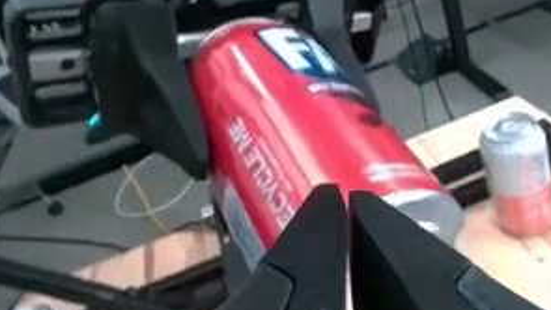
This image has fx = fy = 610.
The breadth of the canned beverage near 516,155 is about 6.2 centimetres.
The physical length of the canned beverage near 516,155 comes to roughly 13.2 centimetres.
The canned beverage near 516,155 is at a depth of 59.8 centimetres.
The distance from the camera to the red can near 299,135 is 19.0 centimetres.
